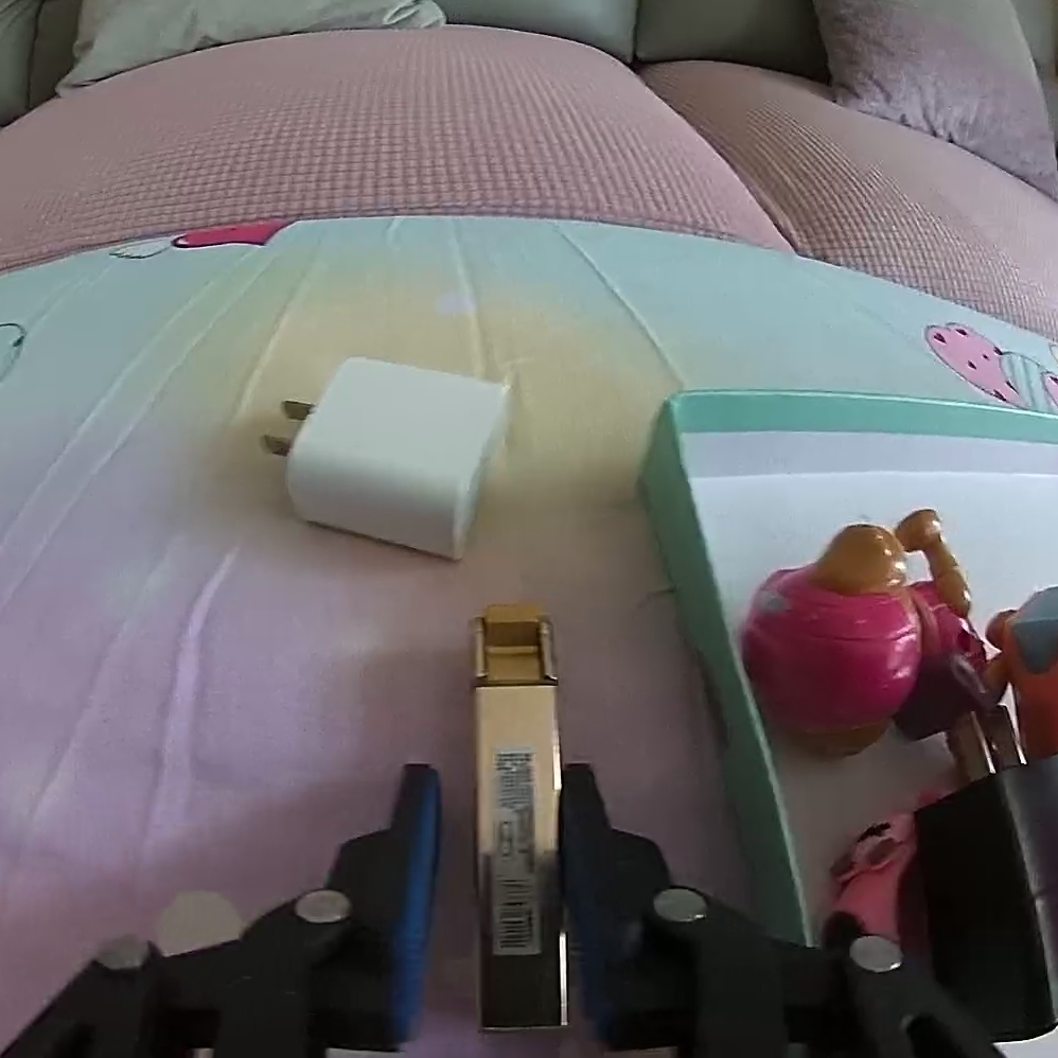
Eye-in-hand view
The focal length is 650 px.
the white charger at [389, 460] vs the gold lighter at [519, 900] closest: gold lighter
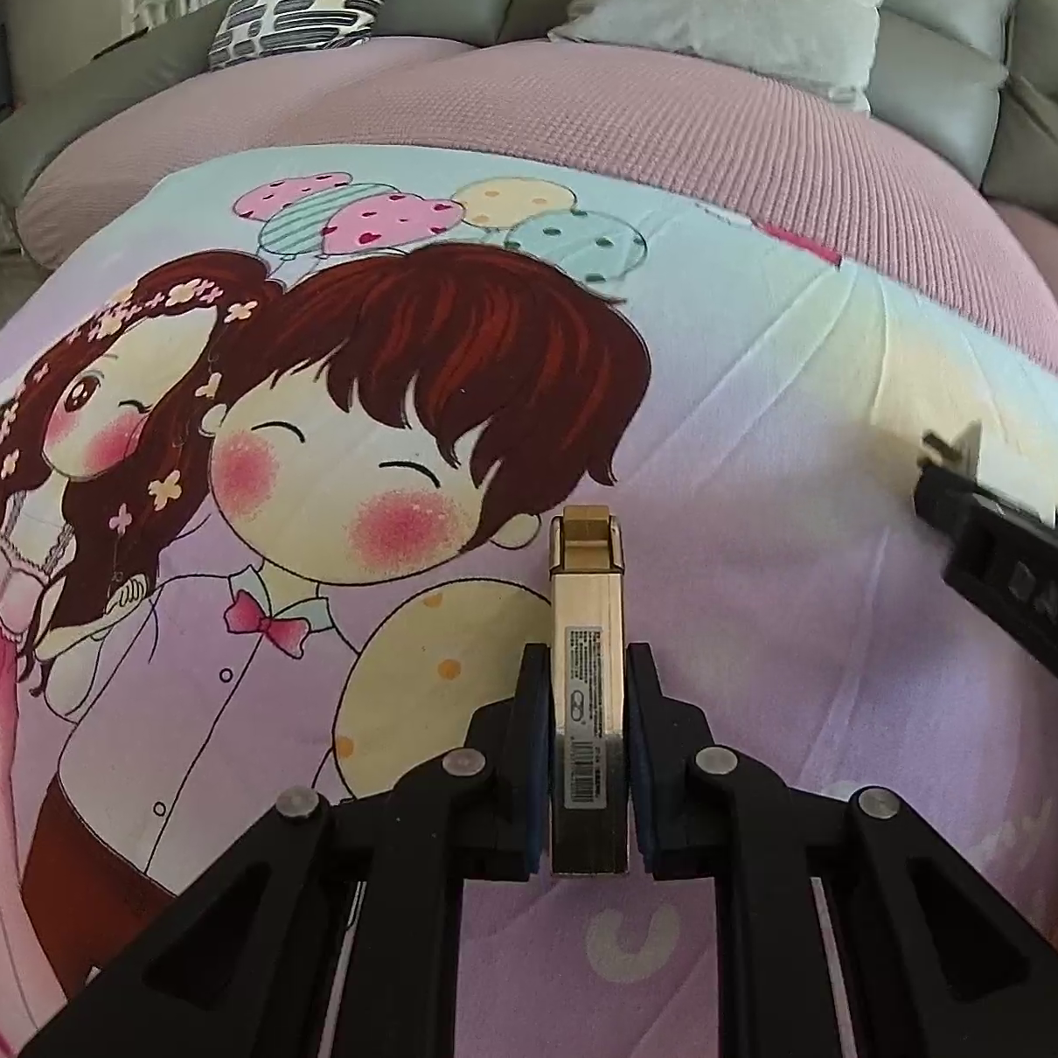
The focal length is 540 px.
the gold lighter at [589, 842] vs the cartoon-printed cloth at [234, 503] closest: gold lighter
